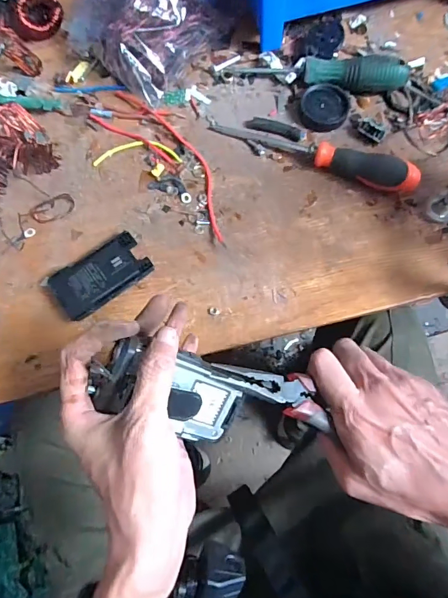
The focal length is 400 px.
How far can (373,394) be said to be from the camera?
0.28m

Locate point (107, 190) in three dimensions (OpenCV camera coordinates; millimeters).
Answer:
(-122, -114, 420)

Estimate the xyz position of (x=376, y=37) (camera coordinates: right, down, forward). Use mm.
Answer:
(180, -308, 472)

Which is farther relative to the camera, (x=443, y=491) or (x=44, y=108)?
(x=44, y=108)

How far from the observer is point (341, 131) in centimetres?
43.4

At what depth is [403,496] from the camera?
0.26 m

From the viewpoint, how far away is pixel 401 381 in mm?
290

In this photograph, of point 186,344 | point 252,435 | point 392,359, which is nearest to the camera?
point 186,344

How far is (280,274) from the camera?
39.0 cm

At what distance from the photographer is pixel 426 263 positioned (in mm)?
393

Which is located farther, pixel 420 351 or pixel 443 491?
pixel 420 351

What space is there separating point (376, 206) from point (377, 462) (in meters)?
0.25

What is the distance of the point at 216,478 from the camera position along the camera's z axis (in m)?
0.98

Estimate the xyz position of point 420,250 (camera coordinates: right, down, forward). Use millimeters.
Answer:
(195, -48, 396)

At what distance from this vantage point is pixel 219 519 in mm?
462

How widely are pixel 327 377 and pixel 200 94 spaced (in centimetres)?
34.3

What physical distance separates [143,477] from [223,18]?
1.585 feet

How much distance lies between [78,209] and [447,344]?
1.04 metres

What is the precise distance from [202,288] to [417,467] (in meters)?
0.23

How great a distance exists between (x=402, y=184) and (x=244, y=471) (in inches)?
31.56

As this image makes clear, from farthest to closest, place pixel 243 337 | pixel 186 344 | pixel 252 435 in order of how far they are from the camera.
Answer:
pixel 252 435
pixel 243 337
pixel 186 344

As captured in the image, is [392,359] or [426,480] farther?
[392,359]

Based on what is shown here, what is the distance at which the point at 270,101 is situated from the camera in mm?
449
